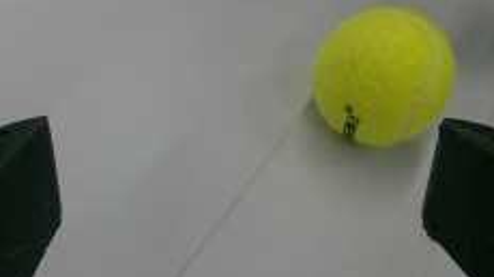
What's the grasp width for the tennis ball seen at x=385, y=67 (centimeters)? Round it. 6
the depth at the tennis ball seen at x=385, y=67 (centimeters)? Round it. 20
